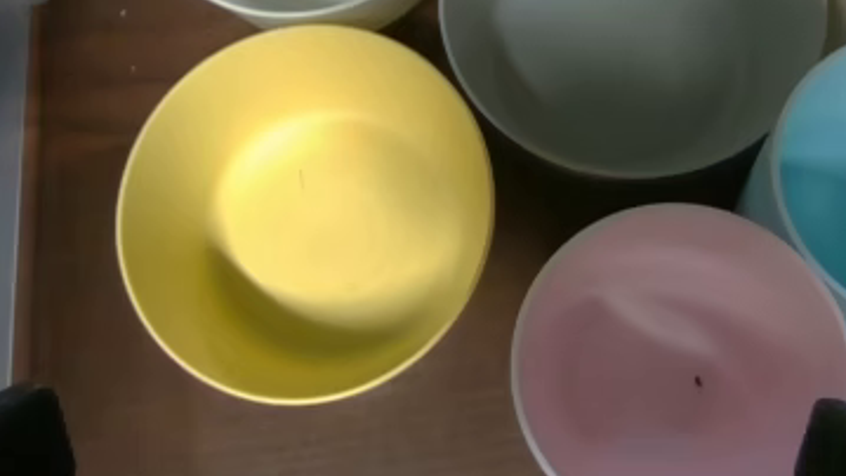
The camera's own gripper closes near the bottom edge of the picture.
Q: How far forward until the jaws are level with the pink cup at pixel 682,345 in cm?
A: ~13.2 centimetres.
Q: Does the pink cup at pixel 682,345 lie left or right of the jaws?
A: Right.
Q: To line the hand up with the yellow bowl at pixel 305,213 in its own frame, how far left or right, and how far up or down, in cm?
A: Left: 4.4 centimetres / down: 5.7 centimetres.
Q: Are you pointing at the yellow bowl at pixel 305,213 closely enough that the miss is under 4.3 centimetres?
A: No.
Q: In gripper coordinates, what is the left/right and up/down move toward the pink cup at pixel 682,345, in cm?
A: Right: 8.4 centimetres / down: 8.2 centimetres.
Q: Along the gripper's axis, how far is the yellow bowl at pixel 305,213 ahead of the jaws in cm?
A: ~17.5 centimetres.
